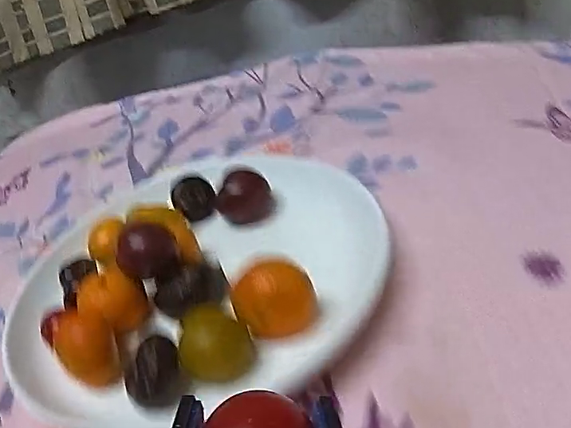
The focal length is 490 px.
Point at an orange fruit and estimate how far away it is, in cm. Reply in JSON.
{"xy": [275, 300], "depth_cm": 24.0}
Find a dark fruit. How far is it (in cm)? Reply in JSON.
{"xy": [244, 199], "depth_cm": 33.8}
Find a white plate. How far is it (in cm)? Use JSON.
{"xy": [328, 224], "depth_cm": 31.9}
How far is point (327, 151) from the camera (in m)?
0.40
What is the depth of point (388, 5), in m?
0.85
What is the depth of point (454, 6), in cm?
81.5
